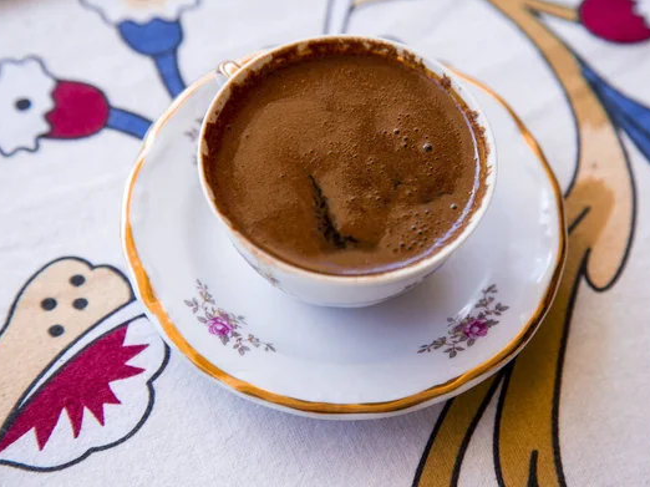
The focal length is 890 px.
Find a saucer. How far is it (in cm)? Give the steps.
Pixel: (343, 339)
Endpoints: (130, 268), (552, 298)
Size in the image = √((552 - 130)² + (298 - 268)²) = 423 px
Physical size ≈ 10.8 cm
Depth = focal length · physical size / size in the image = 890 · 10.8 / 423 = 22.7 cm
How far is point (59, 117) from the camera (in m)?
0.27
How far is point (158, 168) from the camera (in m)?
0.24
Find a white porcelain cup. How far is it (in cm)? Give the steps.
Pixel: (346, 283)
Endpoints: (299, 41), (379, 300)
Size in the image = √((379 - 299)² + (300 - 41)²) = 271 px
Physical size ≈ 6.4 cm
Depth = focal length · physical size / size in the image = 890 · 6.4 / 271 = 21.0 cm
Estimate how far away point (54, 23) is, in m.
0.28
